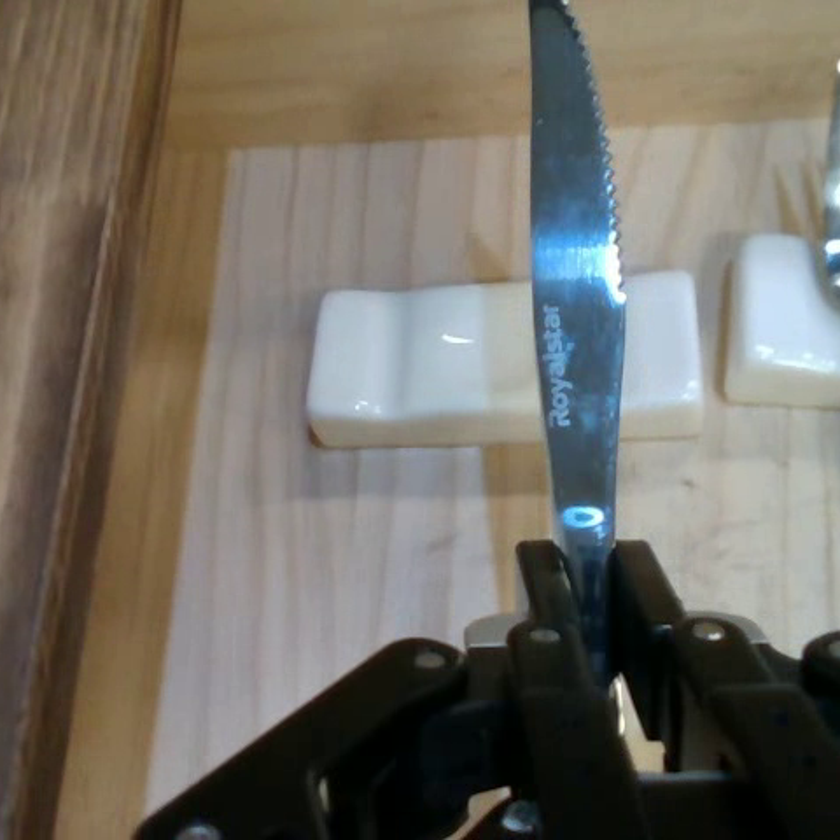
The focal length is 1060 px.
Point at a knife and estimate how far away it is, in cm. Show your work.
Position in the image: (580, 335)
Endpoints: (533, 338), (623, 334)
Size in the image = √((623 − 533)² + (338 − 334)²) = 90 px
Real size ≈ 1.5 cm
Distance = focal length × real size ÷ size in the image = 1060 × 1.5 ÷ 90 = 17.7 cm
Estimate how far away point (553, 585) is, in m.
0.161
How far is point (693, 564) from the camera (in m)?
0.272
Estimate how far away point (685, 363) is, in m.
0.271
